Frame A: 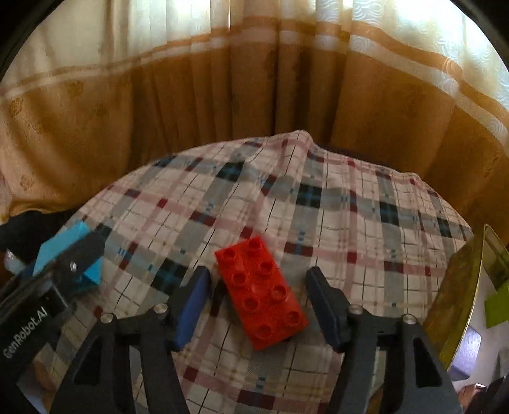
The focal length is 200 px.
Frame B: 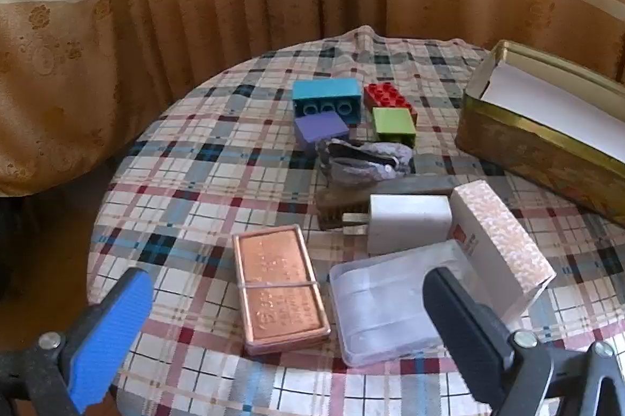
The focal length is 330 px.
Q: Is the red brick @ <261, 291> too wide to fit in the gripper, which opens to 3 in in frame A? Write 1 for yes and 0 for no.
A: 0
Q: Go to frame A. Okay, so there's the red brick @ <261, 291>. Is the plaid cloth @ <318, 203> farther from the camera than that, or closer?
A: farther
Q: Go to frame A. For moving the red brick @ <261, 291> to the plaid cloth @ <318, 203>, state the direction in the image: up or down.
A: up
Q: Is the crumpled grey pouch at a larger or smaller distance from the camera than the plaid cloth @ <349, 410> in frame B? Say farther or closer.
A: farther
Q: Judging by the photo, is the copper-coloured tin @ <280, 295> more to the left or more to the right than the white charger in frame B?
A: left
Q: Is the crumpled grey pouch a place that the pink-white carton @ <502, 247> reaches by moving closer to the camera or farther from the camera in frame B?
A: farther
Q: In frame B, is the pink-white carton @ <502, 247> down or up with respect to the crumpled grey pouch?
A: down
